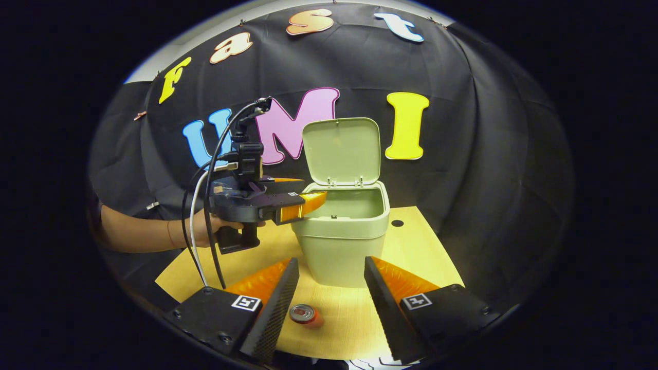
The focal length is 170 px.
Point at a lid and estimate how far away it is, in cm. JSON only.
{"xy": [341, 139], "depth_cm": 37.9}
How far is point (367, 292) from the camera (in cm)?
35.6
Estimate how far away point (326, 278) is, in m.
0.370
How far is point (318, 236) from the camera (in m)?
0.291
